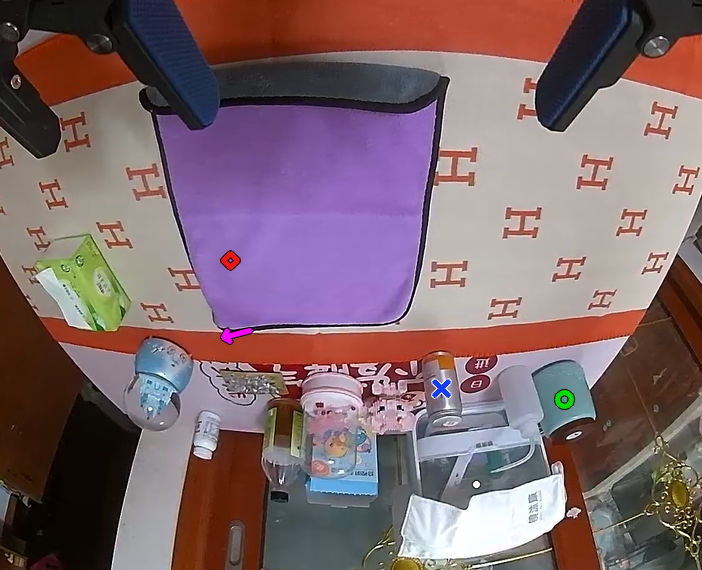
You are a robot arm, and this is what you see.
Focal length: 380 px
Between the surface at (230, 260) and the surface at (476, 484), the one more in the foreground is the surface at (230, 260).
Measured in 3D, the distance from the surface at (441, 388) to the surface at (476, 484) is twenty-three centimetres.
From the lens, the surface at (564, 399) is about fifty-six centimetres away.
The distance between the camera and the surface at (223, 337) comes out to fifty-seven centimetres.
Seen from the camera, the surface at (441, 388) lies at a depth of fifty-four centimetres.
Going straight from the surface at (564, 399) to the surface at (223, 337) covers fifty-seven centimetres.
